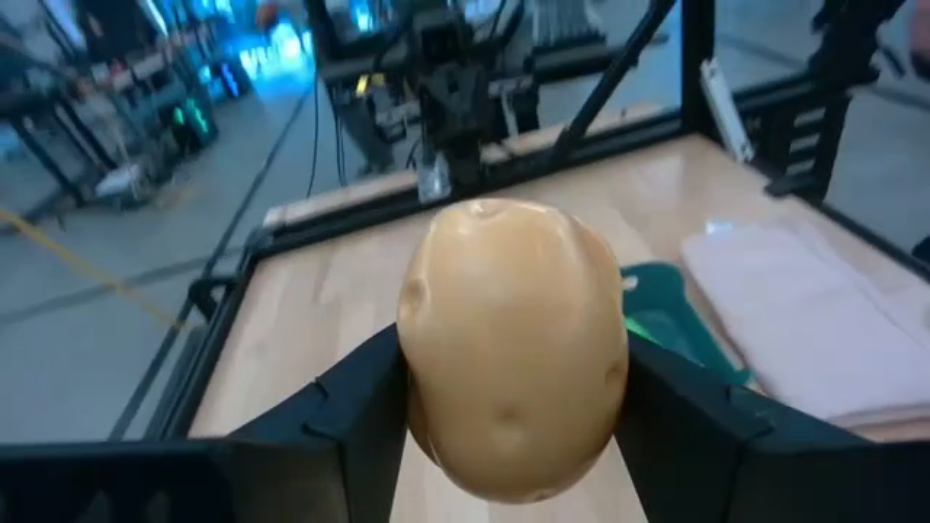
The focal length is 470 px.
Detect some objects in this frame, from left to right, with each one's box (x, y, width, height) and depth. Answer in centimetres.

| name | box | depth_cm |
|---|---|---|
| green plastic tray | [620, 263, 131, 122] | 44.4 |
| white folded cloth | [683, 225, 247, 202] | 38.0 |

